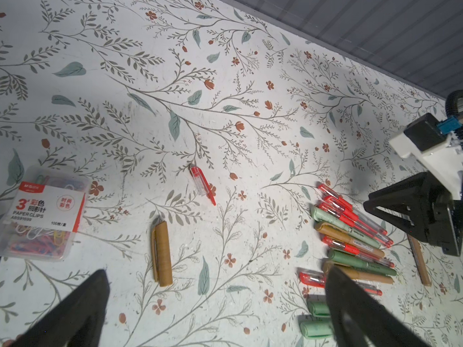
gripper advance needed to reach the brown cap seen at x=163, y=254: 9cm
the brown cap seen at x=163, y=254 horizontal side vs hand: Left
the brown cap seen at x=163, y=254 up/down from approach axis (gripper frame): Down 10cm
